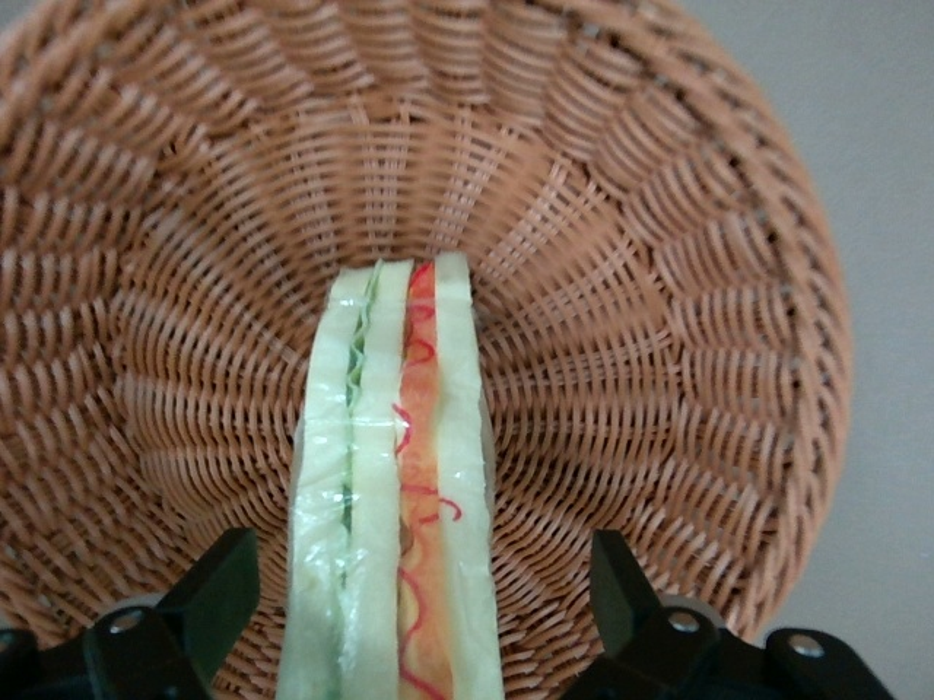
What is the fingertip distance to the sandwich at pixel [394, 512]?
3.2 centimeters.
